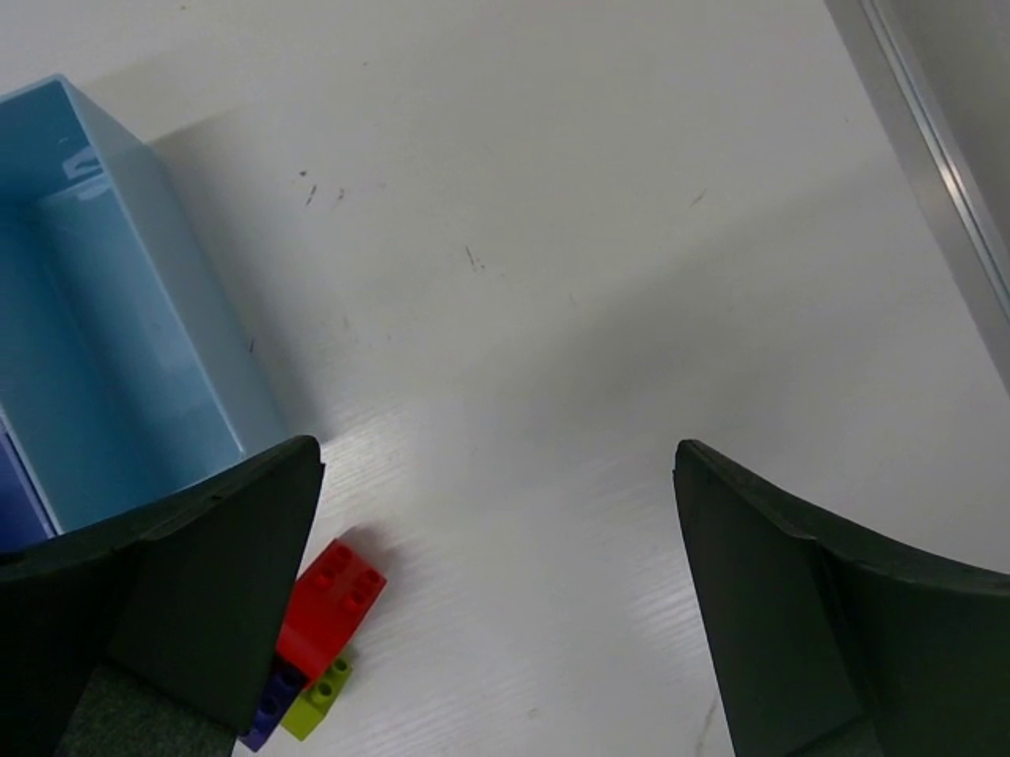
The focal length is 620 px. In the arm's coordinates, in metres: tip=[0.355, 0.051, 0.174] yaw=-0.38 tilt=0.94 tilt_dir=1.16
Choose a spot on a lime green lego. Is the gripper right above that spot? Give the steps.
Lime green lego: at (313, 702)
Going straight down, the gripper lands at: (497, 434)
Gap right in the picture ≈ -0.079 m
Gap up in the picture ≈ -0.115 m
Picture right, in the arm's axes = (cos(yaw), sin(yaw)) = (cos(-0.38), sin(-0.38)) = (0.929, -0.371)
Picture up, in the arm's axes = (-sin(yaw), cos(yaw)) = (0.371, 0.929)
Move = gap right × picture right + gap up × picture up = -0.079 × (0.929, -0.371) + (-0.115) × (0.371, 0.929) = (-0.116, -0.078) m
Goal = tip + move = (0.355, 0.051) + (-0.116, -0.078) = (0.239, -0.027) m
Distance to move = √((-0.116)² + (-0.078)²) = 0.140 m
Lined up (within 0.02 m)? 0.140 ≥ 0.02, so no
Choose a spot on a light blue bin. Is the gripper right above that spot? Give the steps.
Light blue bin: at (134, 395)
Going straight down, the gripper lands at: (497, 434)
Gap right in the picture ≈ -0.172 m
Gap up in the picture ≈ 0.018 m
Picture right, in the arm's axes = (cos(yaw), sin(yaw)) = (cos(-0.38), sin(-0.38)) = (0.929, -0.371)
Picture up, in the arm's axes = (-sin(yaw), cos(yaw)) = (0.371, 0.929)
Move = gap right × picture right + gap up × picture up = -0.172 × (0.929, -0.371) + 0.018 × (0.371, 0.929) = (-0.153, 0.081) m
Goal = tip + move = (0.355, 0.051) + (-0.153, 0.081) = (0.202, 0.132) m
Distance to move = √((-0.153)² + 0.081²) = 0.173 m
Lined up (within 0.02 m)? 0.173 ≥ 0.02, so no
